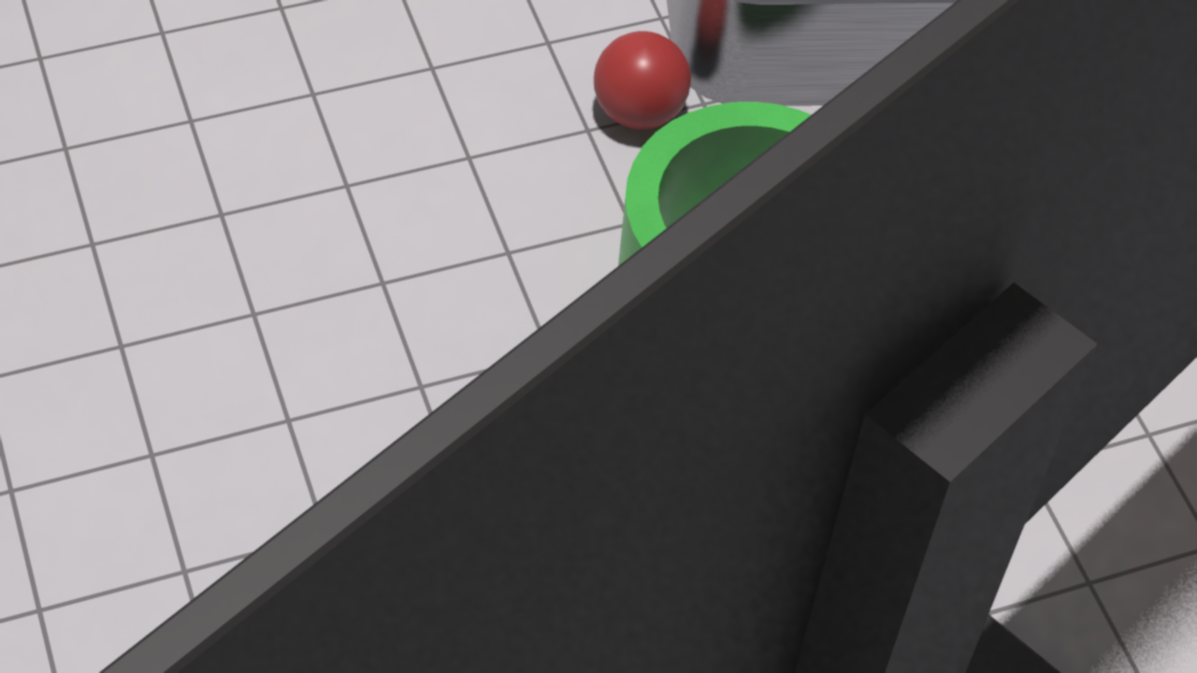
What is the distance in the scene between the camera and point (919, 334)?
511 millimetres

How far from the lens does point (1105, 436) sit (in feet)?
2.427

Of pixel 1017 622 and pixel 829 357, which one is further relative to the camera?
pixel 1017 622

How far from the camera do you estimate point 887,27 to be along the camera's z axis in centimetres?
90.8

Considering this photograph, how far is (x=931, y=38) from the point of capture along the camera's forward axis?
0.417 meters

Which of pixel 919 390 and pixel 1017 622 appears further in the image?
pixel 1017 622

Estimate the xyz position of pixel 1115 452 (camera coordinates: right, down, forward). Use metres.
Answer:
(0.194, 0.044, 0.849)

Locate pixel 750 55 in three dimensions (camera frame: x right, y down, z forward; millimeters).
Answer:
(62, -114, 916)

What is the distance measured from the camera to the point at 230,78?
3.063ft

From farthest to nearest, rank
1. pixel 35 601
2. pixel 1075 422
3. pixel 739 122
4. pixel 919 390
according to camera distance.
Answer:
pixel 739 122 > pixel 35 601 > pixel 1075 422 > pixel 919 390

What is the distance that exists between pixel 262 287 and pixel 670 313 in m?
0.501

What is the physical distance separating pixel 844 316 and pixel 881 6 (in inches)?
17.98

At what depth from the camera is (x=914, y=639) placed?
57.8 centimetres

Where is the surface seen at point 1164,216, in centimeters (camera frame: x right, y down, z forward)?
(15.4, -3.3, 61.5)

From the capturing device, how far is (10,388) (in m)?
0.838

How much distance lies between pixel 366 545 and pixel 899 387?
0.194 meters

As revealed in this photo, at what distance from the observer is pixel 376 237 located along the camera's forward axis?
2.917 ft

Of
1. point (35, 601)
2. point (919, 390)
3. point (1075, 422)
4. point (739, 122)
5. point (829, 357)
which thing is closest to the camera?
point (829, 357)

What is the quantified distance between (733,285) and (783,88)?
538mm

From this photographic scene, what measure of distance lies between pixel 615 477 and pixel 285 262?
0.479 meters

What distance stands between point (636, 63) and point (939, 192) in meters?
0.451

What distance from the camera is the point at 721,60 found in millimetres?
921
